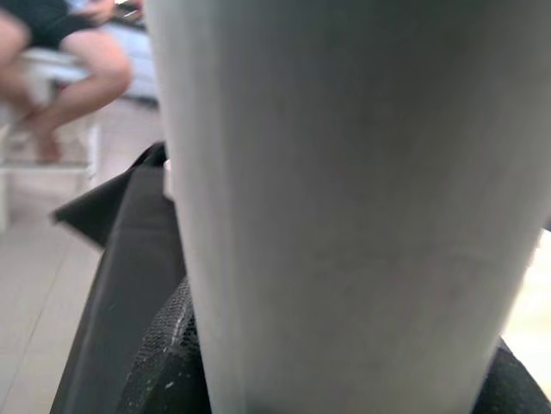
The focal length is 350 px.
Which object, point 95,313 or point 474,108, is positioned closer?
point 474,108

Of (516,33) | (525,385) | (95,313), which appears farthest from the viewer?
(95,313)

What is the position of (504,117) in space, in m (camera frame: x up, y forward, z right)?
(0.010, 0.042, 0.028)

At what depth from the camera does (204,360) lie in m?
0.06

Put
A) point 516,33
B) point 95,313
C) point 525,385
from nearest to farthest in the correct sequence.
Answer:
1. point 516,33
2. point 525,385
3. point 95,313

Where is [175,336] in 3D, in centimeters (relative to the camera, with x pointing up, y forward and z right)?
(-2.4, 6.3, -1.8)

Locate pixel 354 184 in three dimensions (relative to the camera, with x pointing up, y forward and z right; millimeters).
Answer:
(3, 46, 10)

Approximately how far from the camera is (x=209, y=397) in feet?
0.21

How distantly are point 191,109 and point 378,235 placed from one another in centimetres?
3.2

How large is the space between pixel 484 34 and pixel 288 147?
25mm

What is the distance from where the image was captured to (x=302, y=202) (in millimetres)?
48

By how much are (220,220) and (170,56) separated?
25mm

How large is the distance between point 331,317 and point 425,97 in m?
0.03

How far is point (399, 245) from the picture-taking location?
0.158 ft

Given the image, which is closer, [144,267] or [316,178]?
[316,178]

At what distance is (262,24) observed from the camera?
4.2cm

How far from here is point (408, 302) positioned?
0.05 metres

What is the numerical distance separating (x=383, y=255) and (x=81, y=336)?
0.23 m

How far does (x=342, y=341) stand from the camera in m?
0.06

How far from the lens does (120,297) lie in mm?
249

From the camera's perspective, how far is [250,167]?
0.05m

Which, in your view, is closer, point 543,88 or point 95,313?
point 543,88
